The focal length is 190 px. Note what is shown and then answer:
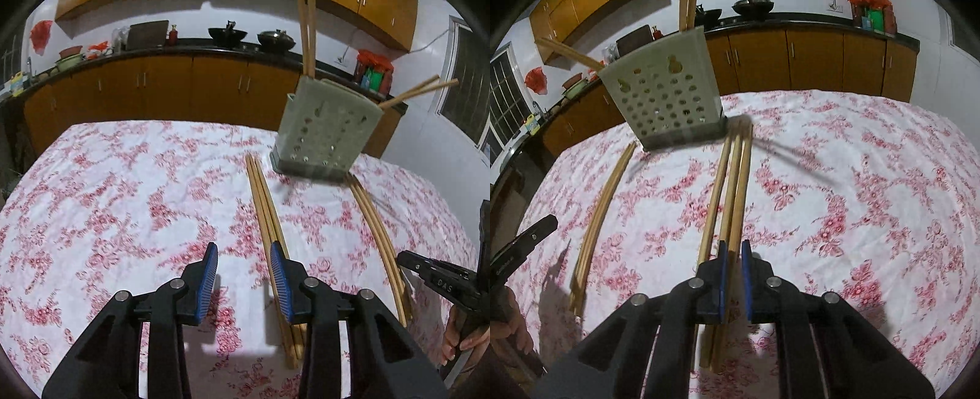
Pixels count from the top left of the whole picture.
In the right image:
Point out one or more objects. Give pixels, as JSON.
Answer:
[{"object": "window", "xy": [505, 101]}]

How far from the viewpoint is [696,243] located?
152 millimetres

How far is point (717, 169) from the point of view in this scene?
194 mm

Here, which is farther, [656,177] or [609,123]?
[609,123]

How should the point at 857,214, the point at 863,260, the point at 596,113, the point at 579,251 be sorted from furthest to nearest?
1. the point at 596,113
2. the point at 579,251
3. the point at 857,214
4. the point at 863,260

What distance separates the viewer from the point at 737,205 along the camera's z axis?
16.4 cm

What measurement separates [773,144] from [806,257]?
136mm

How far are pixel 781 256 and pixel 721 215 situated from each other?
0.205ft

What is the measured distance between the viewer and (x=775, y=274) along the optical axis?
0.411 ft

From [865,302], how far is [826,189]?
104 mm

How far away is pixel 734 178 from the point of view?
0.184 meters

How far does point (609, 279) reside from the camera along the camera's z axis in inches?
5.62

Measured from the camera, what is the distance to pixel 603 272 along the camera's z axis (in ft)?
0.485

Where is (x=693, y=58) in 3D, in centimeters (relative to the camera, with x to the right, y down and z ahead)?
(-4.2, -14.4, 14.9)

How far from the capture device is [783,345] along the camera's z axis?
47 millimetres

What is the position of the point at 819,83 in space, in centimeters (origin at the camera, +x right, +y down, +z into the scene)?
(63.3, -86.2, 108.9)

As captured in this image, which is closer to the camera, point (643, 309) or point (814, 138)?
point (643, 309)

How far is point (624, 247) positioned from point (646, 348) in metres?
0.138
